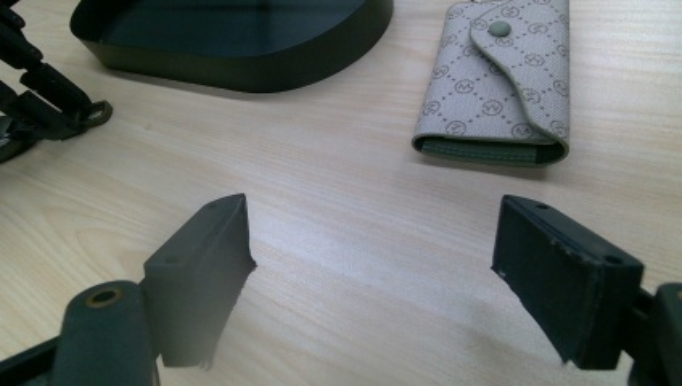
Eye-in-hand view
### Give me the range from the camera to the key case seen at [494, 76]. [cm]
about 16.3 centimeters

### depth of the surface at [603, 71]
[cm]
about 17.7 centimeters

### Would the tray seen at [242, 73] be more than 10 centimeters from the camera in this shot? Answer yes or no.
yes

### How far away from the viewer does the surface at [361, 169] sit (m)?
about 0.181 meters

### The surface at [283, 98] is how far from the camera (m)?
about 0.225 meters

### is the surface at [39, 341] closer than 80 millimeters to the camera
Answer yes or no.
no

